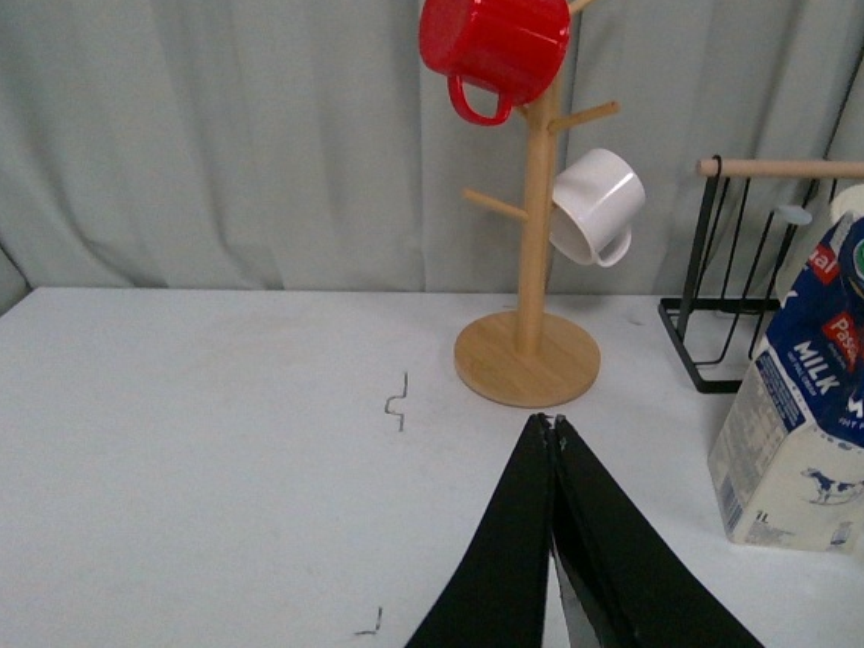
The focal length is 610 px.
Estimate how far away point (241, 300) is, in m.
0.607
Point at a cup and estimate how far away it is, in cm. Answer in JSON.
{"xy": [492, 28], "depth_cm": 34.4}
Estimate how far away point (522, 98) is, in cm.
38.4
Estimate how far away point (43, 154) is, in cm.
52.0
